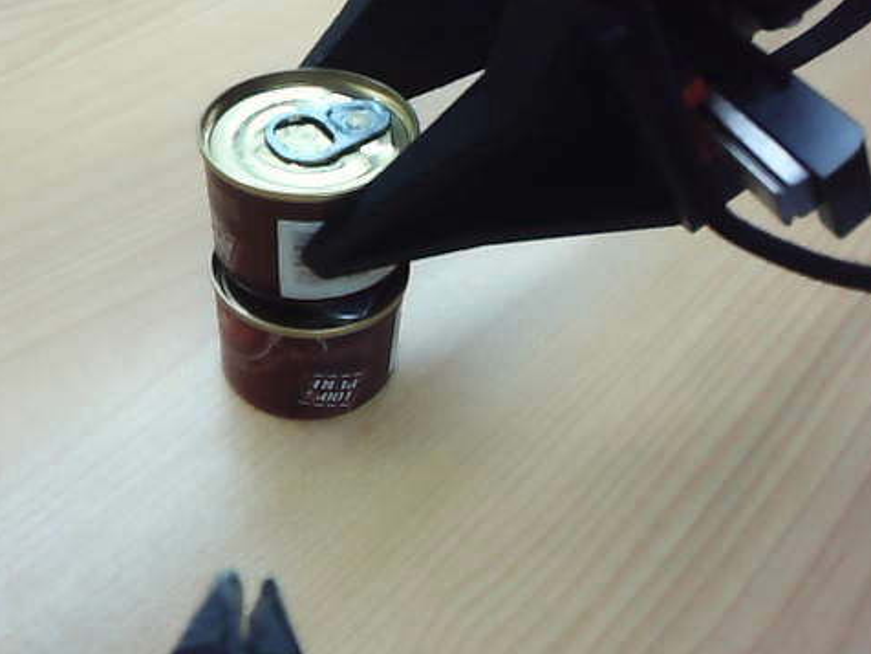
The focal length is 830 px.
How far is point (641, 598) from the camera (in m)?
0.20
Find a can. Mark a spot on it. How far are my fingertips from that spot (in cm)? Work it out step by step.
Where the fingertips would meet: at (247, 610), depth ≈ 9.5 cm
Can: at (295, 138), depth ≈ 20.5 cm
Forward = object depth - fingertip depth = 20.5 - 9.5 = 11.0 cm
Right of the fingertips ≈ 0.1 cm
Down from the fingertips ≈ -7.2 cm
Total distance = √(forward² + right² + down²) = √(11.0² + 0.1² + (-7.2)²) = 13.1 cm
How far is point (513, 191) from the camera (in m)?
0.18
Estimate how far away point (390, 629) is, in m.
0.20
